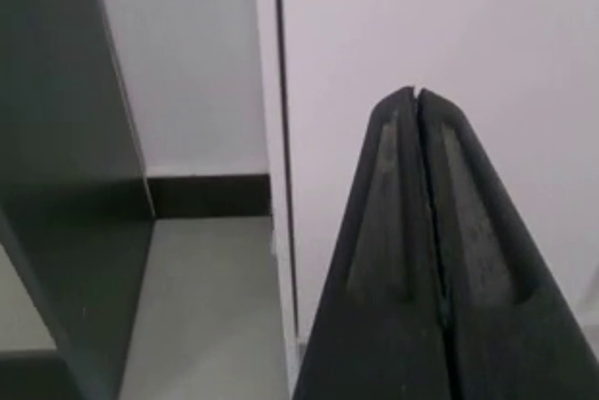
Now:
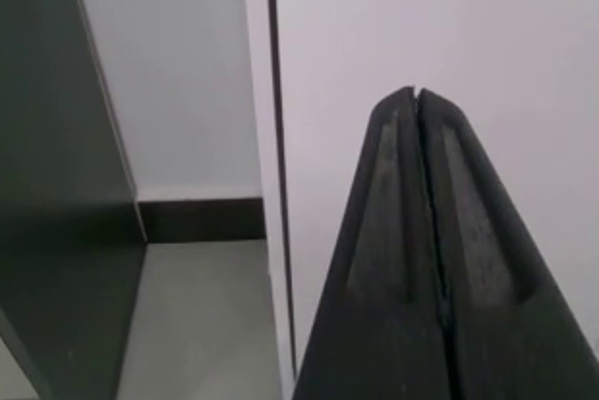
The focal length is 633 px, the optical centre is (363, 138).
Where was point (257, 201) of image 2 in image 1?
[264, 179]
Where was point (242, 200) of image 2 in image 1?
[248, 176]
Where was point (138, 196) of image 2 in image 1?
[147, 171]
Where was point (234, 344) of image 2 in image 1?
[239, 314]
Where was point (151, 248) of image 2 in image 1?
[159, 223]
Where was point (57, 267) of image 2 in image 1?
[74, 229]
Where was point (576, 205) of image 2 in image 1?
[557, 159]
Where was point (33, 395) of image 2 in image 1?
[52, 345]
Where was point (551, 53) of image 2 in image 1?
[527, 10]
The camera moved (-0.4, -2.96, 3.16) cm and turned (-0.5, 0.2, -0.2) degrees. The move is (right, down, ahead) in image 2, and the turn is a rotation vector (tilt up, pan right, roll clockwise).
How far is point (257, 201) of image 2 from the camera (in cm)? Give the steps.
Match in image 1: (264, 179)
Lens distortion: small
With the camera's turn undone = (264, 179) rotated by (0.5, -0.2, 0.2) degrees = (262, 173)
Shift in y = 173 - 201 = -28 px
Pixels from centre = 173 - 138 = 35 px
Depth = (focal length * move down - pixels from centre * move ahead) / shift = (633 * (-2.96) - 35 * 3.16) / (-28) = (-1873.68 - 110.6) / (-28) = -1984.28 / (-28) = 70.9 cm
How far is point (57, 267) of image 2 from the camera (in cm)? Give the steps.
Match in image 1: (74, 229)
Lens distortion: small
With the camera's turn undone = (74, 229) rotated by (0.5, -0.2, 0.2) degrees = (71, 222)
Shift in y = 222 - 267 = -45 px
Pixels from centre = 222 - 138 = 84 px
Depth = (focal length * move down - pixels from centre * move ahead) / shift = (633 * (-2.96) - 84 * 3.16) / (-45) = (-1873.68 - 265.44) / (-45) = -2139.12 / (-45) = 47.5 cm
